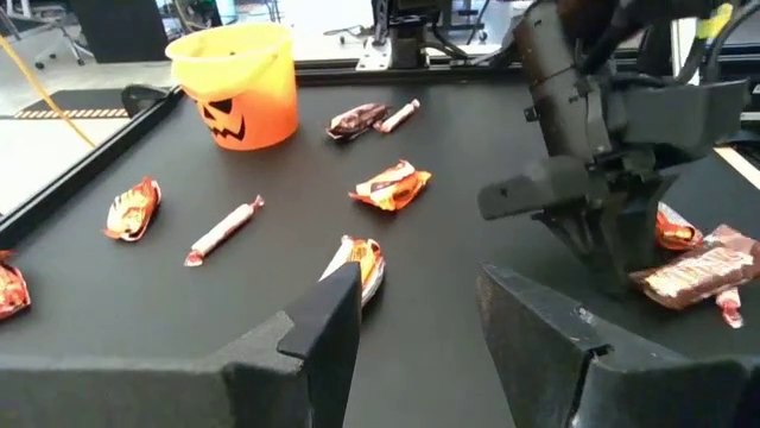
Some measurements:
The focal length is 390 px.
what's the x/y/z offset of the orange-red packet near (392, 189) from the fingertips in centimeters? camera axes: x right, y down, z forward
[-0.1, -4.5, 24.9]
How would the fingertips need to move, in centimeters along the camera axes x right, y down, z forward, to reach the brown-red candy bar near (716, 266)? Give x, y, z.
[21.1, 1.4, 14.3]
